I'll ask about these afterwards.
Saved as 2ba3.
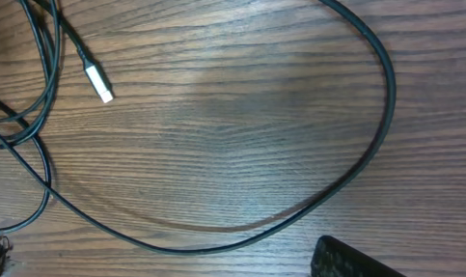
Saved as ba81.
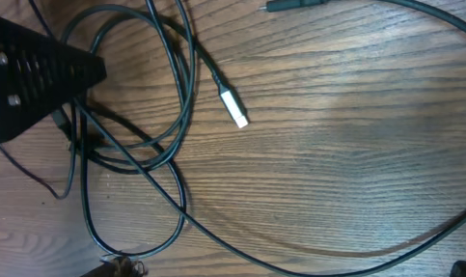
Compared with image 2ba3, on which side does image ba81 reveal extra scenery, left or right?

left

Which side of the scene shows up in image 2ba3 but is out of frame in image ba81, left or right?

right

